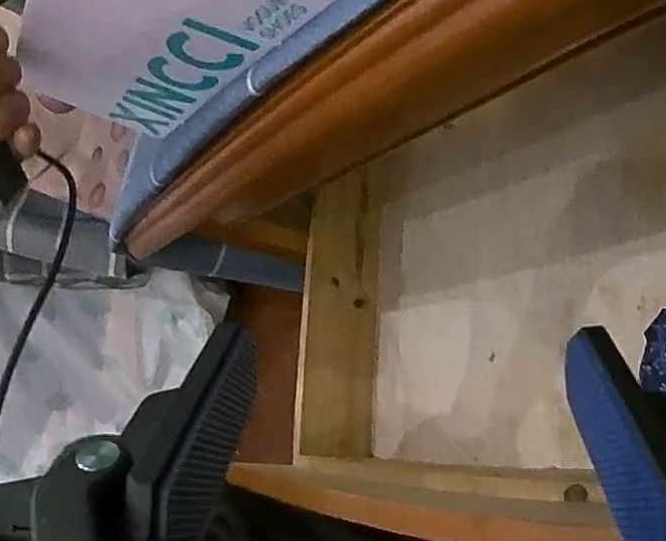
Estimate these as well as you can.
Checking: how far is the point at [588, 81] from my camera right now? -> 15.2 inches
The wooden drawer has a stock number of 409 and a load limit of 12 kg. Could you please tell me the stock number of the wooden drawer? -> The stock number of the wooden drawer is 409.
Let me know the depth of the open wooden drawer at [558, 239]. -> 15.4 inches
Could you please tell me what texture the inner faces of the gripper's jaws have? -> Fine parallel ridges
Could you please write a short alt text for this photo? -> A gripper with two jaws reaches towards a wooden drawer, with a printed bag and blue fabric nearby.
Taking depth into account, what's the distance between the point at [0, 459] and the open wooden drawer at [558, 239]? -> 52.6 inches
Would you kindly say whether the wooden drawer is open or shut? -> The wooden drawer is open.
